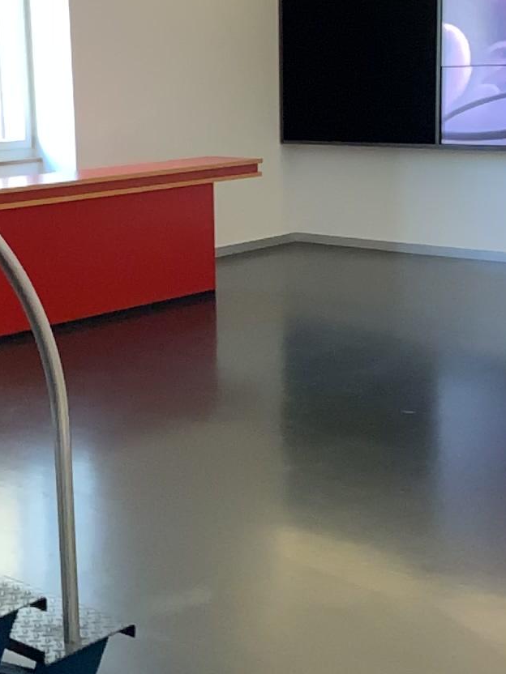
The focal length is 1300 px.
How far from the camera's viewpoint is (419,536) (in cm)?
435

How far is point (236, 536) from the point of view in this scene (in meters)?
4.38

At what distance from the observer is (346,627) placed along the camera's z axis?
3.70 meters

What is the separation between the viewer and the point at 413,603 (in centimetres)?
385
